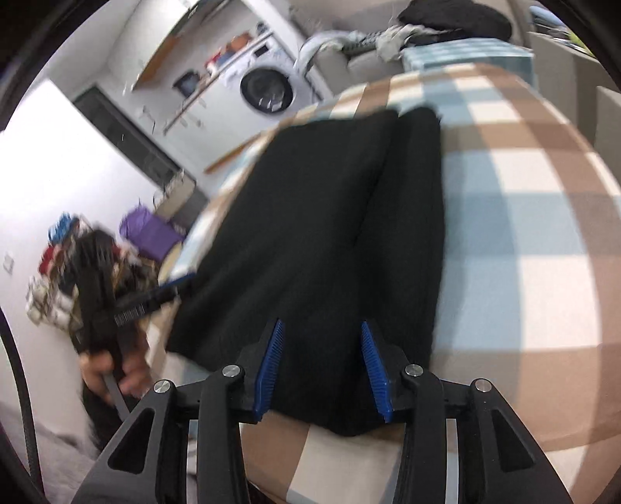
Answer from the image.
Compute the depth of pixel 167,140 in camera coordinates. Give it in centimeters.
226.7 centimeters.
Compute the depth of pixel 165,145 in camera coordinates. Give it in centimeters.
226.3 centimeters.
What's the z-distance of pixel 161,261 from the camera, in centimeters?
138.2 centimeters.
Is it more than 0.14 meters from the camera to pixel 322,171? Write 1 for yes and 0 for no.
1
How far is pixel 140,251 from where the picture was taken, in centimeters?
130.6 centimeters.
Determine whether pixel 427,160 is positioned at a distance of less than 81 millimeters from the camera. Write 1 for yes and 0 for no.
0
